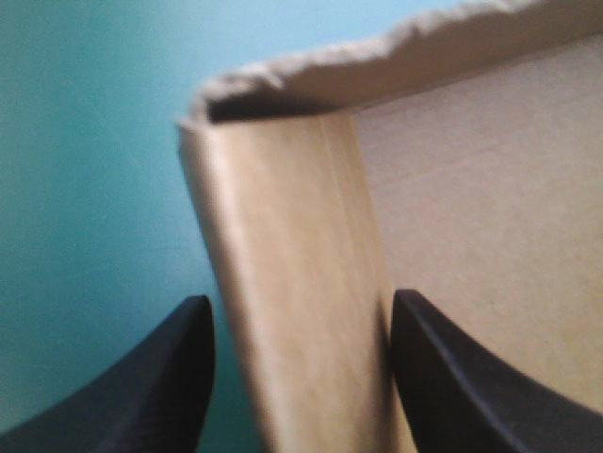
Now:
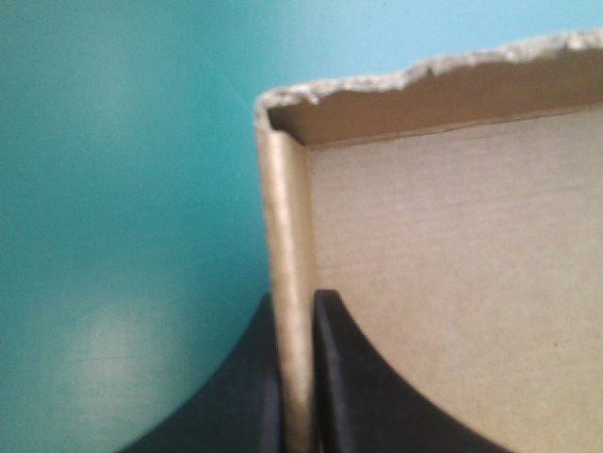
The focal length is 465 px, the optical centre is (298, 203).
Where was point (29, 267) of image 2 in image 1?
out of view
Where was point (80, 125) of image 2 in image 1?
out of view
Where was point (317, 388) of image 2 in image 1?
on the gripper
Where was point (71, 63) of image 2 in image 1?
out of view
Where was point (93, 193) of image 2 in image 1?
out of view
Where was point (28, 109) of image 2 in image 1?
out of view
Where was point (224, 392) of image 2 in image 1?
on the gripper
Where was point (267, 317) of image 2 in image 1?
on the gripper
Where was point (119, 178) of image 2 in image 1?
out of view
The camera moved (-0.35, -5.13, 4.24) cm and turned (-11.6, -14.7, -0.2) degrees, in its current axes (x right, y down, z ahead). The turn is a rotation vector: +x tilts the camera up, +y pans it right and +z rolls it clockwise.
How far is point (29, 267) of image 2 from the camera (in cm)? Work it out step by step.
Same point in image 1: out of view, so can't triangulate
Depth by eye ≈ 27.6 cm
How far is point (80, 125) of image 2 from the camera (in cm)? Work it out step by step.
Same point in image 1: out of view, so can't triangulate
Depth by eye ≈ 28.8 cm
